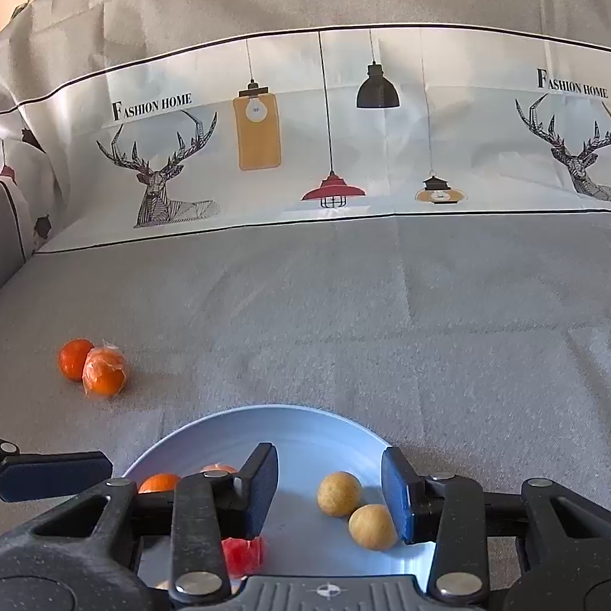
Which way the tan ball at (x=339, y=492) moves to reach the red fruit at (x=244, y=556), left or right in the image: left.
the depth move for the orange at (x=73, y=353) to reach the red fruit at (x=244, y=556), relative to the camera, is closer
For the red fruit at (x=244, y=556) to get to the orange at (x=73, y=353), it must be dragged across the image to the left.
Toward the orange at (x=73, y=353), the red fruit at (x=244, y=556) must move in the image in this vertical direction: up.
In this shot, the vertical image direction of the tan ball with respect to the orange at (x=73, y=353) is down.
